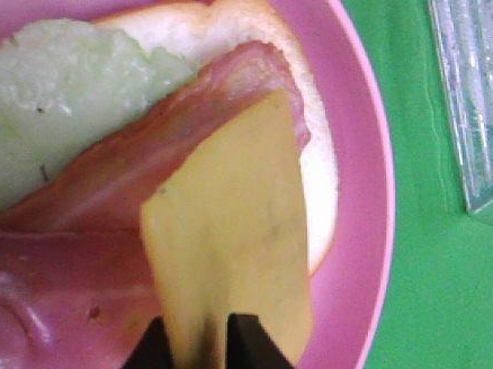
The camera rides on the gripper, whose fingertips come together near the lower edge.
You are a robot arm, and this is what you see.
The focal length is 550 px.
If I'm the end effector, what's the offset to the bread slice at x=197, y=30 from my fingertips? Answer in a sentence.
For the jaws to reach the bread slice at x=197, y=30, they need to travel 0.0cm to the left, 6.4cm up and 5.6cm forward.

